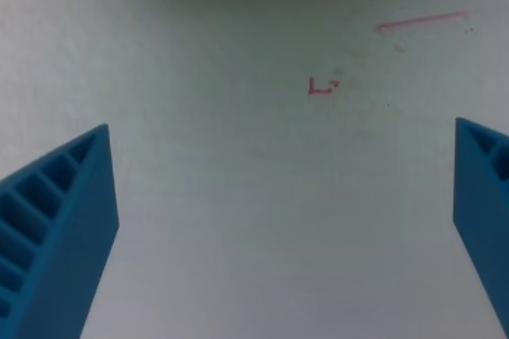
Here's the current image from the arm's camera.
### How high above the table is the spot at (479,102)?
0.0 centimetres.

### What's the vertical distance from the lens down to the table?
32.1 centimetres.

